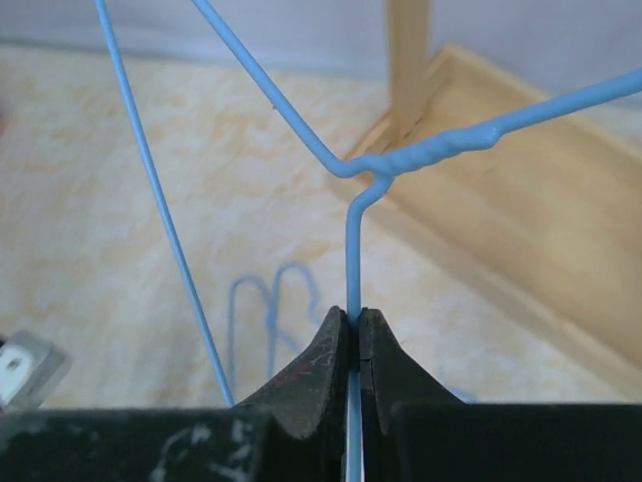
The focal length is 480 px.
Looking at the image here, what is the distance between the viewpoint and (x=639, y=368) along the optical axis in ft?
1.550

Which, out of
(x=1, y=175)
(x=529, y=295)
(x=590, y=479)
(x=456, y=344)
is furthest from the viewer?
(x=1, y=175)

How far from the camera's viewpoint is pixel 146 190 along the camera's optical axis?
62.8 cm

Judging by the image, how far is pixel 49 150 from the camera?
2.192ft

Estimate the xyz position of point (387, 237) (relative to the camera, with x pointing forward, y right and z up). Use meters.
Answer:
(0.565, 0.079, 0.005)

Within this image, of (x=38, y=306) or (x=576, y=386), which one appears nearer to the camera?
(x=576, y=386)

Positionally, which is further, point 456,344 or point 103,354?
point 103,354

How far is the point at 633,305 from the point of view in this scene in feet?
1.626

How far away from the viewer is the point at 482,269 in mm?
484

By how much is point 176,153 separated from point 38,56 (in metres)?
0.277

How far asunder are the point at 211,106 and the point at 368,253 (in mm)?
297

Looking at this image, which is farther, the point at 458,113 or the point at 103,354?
the point at 458,113

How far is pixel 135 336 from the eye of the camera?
562 millimetres

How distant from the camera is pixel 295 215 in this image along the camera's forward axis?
590mm

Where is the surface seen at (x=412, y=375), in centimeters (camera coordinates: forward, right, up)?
(8.9, 1.7, -2.5)

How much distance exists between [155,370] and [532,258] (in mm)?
439

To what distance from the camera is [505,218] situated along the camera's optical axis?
0.549 meters

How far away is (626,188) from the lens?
54.0 centimetres

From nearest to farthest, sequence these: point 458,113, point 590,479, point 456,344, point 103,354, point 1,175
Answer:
point 590,479 < point 456,344 < point 103,354 < point 458,113 < point 1,175

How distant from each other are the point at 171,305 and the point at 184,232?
8.9 cm

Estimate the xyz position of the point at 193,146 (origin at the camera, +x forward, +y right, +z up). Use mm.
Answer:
(643, -162, 121)

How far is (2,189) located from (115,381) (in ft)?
0.990

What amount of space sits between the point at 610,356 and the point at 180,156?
1.797ft
